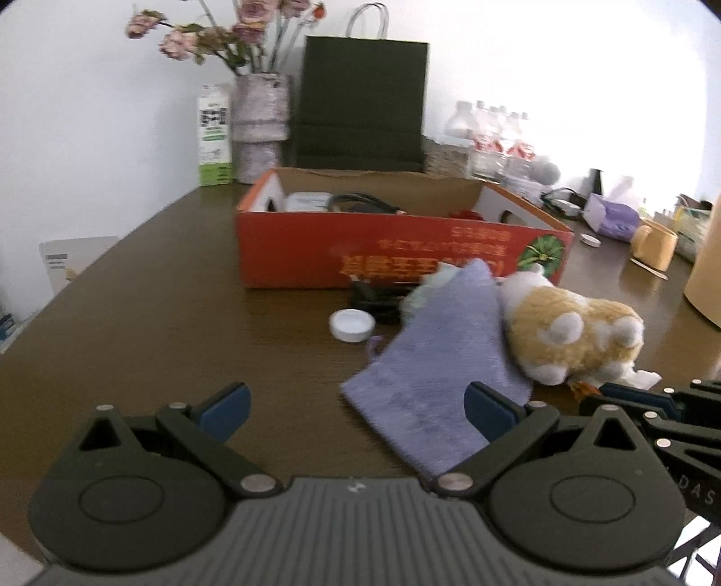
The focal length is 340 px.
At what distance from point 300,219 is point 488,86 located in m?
0.704

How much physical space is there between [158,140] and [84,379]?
0.763 metres

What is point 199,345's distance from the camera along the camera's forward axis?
8.96 inches

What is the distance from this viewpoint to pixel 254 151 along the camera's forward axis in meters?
0.635

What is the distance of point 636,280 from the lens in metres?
0.395

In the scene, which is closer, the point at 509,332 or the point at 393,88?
the point at 509,332

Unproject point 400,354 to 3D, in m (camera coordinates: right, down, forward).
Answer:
(0.026, 0.033, 0.204)

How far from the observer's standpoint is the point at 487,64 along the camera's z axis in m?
0.621

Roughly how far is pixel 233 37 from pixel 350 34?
0.862 feet

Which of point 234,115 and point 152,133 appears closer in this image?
point 234,115

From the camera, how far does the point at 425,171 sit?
0.670m

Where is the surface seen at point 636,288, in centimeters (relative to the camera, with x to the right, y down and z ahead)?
(41.1, -1.9, 37.0)

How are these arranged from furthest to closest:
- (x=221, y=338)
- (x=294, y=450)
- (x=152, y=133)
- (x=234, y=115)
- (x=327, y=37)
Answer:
(x=152, y=133) > (x=234, y=115) > (x=327, y=37) > (x=221, y=338) > (x=294, y=450)

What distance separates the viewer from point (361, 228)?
0.885 ft

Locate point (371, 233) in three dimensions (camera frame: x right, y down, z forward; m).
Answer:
(0.012, -0.056, 0.273)

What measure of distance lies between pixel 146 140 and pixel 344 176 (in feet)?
2.059

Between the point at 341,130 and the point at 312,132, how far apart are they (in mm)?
58

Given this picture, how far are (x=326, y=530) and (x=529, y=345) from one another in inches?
7.12

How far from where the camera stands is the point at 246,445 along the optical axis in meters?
0.162

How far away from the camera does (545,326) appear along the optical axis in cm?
17.8

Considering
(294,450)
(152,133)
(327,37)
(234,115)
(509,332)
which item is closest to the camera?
(294,450)

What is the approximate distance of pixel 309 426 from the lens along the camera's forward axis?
7.01 inches

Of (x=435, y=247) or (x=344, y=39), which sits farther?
(x=344, y=39)
